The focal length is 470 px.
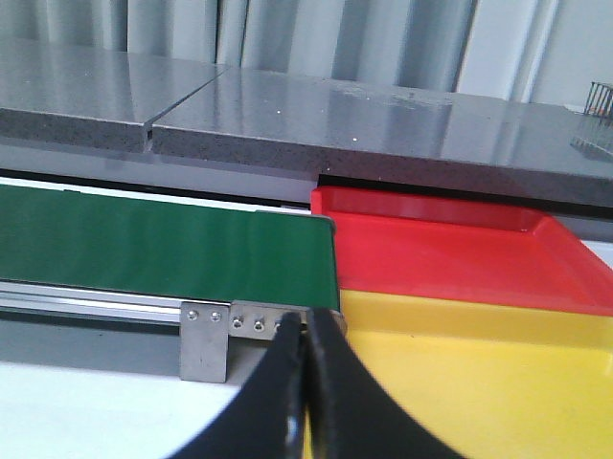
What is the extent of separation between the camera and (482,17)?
108.7cm

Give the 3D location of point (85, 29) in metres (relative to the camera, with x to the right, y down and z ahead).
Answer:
(-0.543, -0.472, 1.185)

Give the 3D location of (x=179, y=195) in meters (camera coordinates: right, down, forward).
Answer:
(-0.171, -0.031, 0.649)

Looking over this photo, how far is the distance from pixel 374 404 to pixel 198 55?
3.962 feet

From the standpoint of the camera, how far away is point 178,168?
629 mm

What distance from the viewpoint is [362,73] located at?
1.190 m

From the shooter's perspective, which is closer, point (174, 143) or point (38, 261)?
point (38, 261)

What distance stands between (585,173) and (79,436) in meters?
0.625

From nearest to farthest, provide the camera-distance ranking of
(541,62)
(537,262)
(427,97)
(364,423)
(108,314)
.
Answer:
(364,423) < (108,314) < (537,262) < (427,97) < (541,62)

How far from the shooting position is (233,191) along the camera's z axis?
64.5cm

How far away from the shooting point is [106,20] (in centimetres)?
115.5

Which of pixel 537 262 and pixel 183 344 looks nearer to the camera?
pixel 183 344

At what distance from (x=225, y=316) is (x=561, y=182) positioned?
49.0 cm

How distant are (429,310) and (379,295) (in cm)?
4.5

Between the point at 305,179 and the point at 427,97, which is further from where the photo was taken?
the point at 427,97

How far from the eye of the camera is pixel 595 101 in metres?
1.118

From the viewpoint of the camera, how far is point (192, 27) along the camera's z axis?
3.761 ft

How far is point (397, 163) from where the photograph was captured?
600 mm

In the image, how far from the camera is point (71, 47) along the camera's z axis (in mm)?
1145

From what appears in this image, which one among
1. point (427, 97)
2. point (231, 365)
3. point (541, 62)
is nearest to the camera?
point (231, 365)

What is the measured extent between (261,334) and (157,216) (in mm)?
164

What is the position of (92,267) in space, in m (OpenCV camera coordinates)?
(-0.152, 0.035, 0.341)

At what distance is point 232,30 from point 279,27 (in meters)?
0.116
